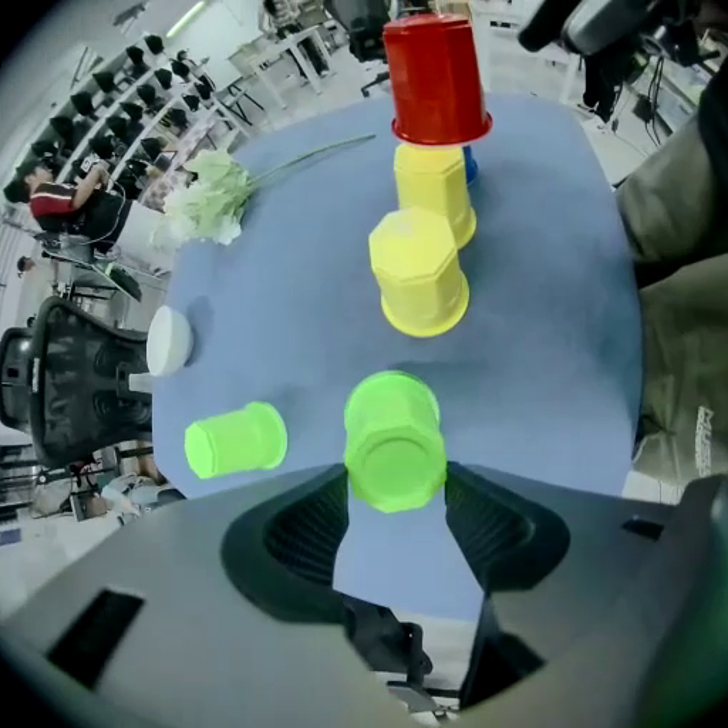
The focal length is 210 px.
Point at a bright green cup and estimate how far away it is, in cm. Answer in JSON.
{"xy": [393, 444], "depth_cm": 9.0}
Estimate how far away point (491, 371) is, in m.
0.163
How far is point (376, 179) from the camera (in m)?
0.203
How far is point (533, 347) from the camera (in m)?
0.156
